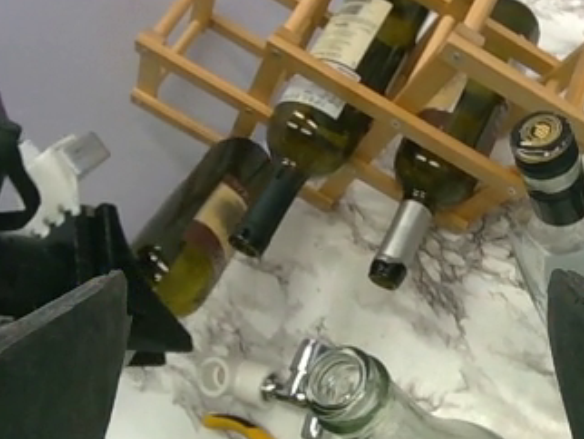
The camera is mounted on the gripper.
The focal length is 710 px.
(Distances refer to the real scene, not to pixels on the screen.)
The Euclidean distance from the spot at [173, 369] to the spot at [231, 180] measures 0.228 m.
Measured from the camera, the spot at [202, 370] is 0.698 m away.
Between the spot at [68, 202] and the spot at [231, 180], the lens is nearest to the spot at [68, 202].
